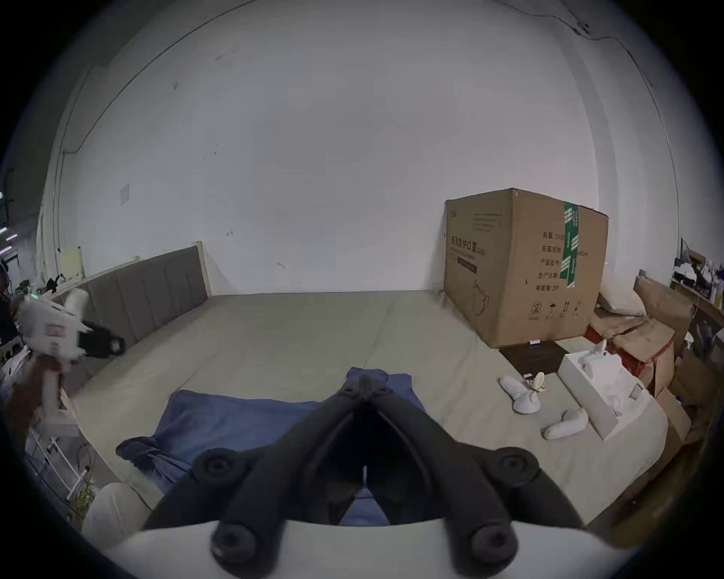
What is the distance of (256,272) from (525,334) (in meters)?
1.356

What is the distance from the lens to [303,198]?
104.7 centimetres

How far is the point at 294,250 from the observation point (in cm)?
113.7

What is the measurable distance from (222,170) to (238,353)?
1108 millimetres

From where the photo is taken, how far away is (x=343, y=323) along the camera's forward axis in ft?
2.671

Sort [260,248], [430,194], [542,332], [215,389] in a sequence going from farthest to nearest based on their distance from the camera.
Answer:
1. [260,248]
2. [430,194]
3. [542,332]
4. [215,389]

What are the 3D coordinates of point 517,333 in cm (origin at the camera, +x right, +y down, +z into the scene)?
(50.7, 14.2, 57.2)

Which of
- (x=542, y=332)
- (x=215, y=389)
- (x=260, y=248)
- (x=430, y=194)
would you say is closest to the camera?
(x=215, y=389)

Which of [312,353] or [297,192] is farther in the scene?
[297,192]

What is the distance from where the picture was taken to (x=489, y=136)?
0.863 metres

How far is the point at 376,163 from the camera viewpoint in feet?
3.187

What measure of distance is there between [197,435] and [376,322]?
0.688 meters

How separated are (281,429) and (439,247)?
1.071m

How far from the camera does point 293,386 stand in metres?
0.489

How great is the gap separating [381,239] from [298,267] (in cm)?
48.3

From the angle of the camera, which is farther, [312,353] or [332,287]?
[332,287]

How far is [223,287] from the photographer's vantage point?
123.7 cm

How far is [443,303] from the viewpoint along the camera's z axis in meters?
0.969

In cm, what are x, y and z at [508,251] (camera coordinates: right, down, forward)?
(41.5, -11.0, 51.0)

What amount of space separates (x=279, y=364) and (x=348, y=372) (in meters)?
0.207

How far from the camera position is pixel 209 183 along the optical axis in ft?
3.356

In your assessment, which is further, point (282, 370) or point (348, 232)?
point (348, 232)

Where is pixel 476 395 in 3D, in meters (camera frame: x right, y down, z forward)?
(0.271, 0.250, 0.421)
